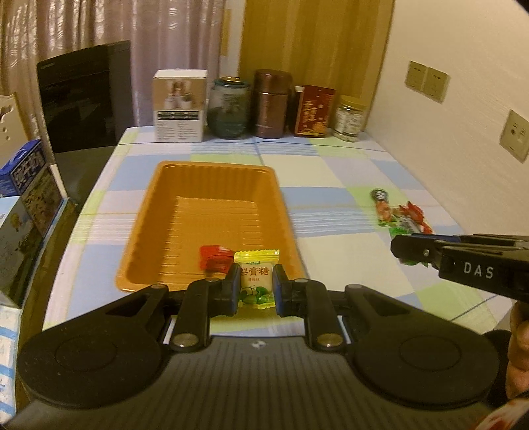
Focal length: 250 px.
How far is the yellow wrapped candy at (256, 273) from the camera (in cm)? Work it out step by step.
Actual span ~ 3.6 cm
Edges: (256, 250), (256, 308)
Span in pixels = 308 - 250 = 58 px
Depth = focal length * actual span / span in pixels = 250 * 3.6 / 58 = 15.5 cm
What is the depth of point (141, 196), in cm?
44.0
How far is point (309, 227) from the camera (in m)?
0.431
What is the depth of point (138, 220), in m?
0.302
